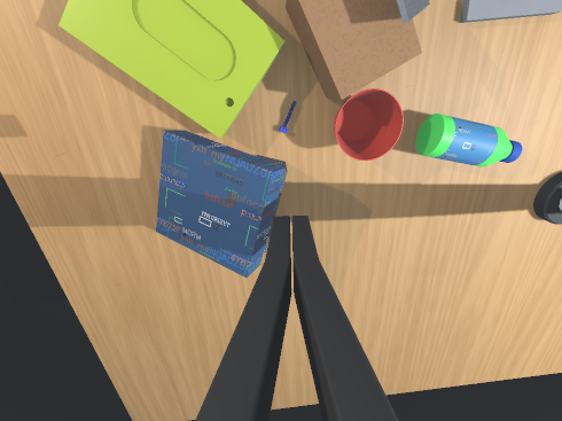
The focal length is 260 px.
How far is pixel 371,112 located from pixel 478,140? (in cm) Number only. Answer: 13.6
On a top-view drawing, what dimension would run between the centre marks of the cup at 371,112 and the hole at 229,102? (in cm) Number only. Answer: 16.1
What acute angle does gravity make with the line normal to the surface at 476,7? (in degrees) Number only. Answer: 0
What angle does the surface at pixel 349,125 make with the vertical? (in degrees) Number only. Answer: 90
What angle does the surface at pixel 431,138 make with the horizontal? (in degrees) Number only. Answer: 90
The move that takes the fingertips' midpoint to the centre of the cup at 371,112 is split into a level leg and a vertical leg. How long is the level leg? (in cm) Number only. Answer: 10.8
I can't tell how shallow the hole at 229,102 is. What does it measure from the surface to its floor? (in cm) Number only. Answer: 0.7
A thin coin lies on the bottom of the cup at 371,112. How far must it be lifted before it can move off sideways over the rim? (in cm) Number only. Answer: 5.9
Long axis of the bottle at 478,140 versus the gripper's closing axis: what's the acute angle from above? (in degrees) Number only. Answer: 12
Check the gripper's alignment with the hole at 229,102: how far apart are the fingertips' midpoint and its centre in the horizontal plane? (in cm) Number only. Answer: 7.4
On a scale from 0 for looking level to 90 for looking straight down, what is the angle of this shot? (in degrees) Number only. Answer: 65
